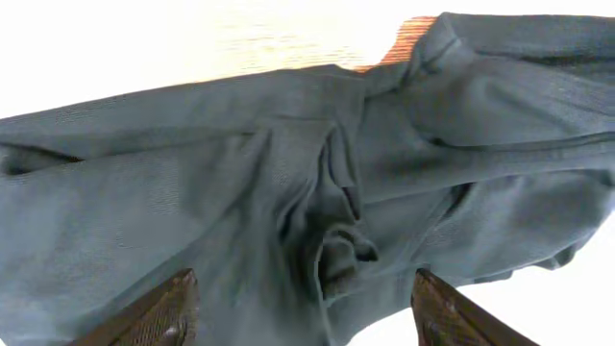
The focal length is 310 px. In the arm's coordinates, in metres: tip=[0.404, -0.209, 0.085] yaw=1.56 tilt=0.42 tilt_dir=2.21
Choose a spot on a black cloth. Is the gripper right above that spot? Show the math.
Black cloth: at (306, 182)
Where the gripper would land: (256, 205)
Error right in the picture ~ 0.027 m
Error up in the picture ~ 0.012 m
Picture right, in the arm's axes = (cos(yaw), sin(yaw)) = (cos(1.56), sin(1.56)) = (0.011, 1.000)
Picture up, in the arm's axes = (-sin(yaw), cos(yaw)) = (-1.000, 0.011)
Move = error right * picture right + error up * picture up = 0.027 * (0.011, 1.000) + 0.012 * (-1.000, 0.011) = (-0.012, 0.027) m
Target = tip + move = (0.404, -0.209) + (-0.012, 0.027) = (0.392, -0.182) m
Distance to move = sqrt((-0.012)**2 + 0.027**2) = 0.030 m
Lined up (within 0.02 m)? 0.030 >= 0.02, so no
